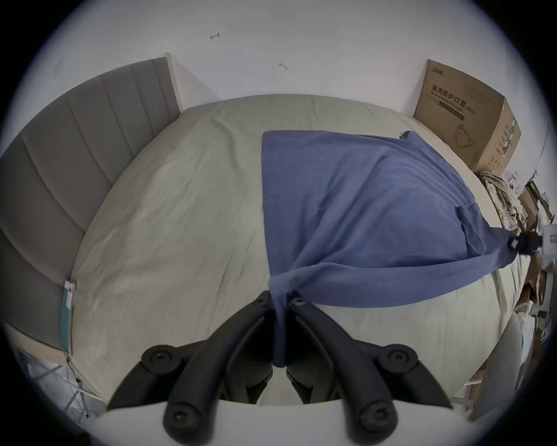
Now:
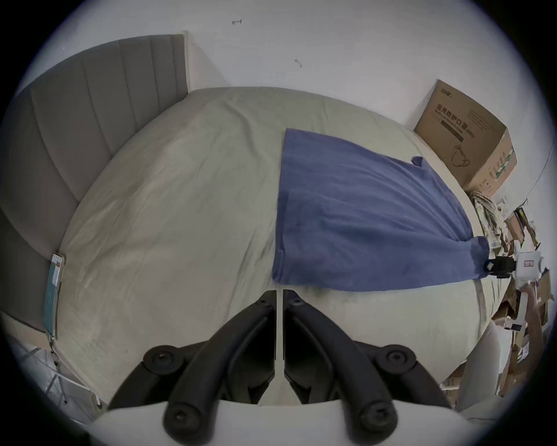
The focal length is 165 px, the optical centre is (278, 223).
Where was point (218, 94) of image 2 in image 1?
[207, 110]
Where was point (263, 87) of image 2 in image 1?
[252, 96]
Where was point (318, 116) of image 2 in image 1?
[306, 116]
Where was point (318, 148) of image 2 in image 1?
[305, 151]
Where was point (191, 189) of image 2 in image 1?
[177, 212]
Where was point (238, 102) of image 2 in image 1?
[226, 115]
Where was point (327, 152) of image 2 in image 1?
[314, 154]
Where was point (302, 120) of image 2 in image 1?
[289, 123]
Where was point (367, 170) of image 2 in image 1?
[361, 166]
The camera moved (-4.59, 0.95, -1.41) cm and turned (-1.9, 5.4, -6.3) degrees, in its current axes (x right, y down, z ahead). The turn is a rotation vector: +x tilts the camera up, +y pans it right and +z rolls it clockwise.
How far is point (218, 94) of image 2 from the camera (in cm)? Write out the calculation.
Same point in image 1: (207, 110)
Lens distortion: too large to triangulate
Depth: about 55.0 cm
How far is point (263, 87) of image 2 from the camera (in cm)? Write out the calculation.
Same point in image 1: (252, 96)
Lens distortion: too large to triangulate
Depth: about 66.4 cm
